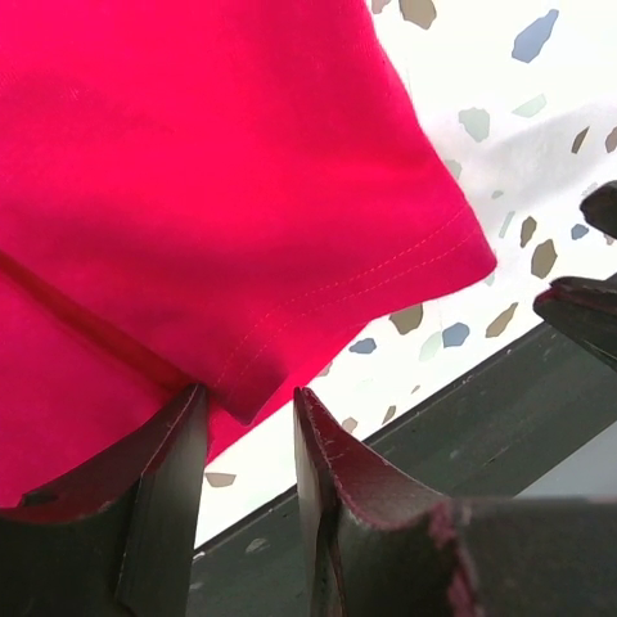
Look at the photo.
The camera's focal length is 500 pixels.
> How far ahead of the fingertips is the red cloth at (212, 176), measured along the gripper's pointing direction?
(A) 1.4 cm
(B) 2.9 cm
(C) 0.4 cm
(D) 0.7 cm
B
